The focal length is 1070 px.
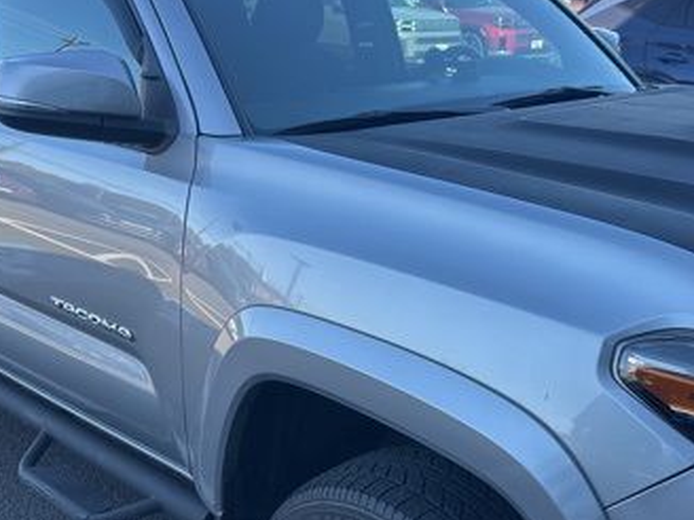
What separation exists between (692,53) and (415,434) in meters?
6.86

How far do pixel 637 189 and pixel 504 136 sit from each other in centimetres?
49

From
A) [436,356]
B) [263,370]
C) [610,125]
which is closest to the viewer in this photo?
[436,356]

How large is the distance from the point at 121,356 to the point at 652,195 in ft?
4.51

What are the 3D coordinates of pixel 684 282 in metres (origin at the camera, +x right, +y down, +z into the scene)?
(0.52, 0.03, 1.62)

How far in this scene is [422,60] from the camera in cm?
297

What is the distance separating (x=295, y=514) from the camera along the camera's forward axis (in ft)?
7.04

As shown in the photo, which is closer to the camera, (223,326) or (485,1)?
(223,326)

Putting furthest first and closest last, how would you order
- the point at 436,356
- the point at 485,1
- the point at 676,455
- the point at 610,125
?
the point at 485,1, the point at 610,125, the point at 436,356, the point at 676,455

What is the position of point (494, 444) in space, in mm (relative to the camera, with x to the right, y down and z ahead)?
(235, 296, 1686)

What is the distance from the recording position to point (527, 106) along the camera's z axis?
2.89 m

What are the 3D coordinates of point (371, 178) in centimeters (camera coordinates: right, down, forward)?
(5, -16, 211)

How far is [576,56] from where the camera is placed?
335 centimetres

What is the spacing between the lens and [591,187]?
204cm

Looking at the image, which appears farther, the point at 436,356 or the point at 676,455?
the point at 436,356

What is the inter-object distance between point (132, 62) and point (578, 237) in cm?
134

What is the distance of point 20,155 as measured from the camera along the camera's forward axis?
2921 mm

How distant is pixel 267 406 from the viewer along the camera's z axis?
2.29 m

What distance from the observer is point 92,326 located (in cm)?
276

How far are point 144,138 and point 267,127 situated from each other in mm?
280

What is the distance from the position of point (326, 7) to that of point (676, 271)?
1521 mm

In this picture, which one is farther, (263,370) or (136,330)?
(136,330)

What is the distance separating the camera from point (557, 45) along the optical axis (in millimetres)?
3356
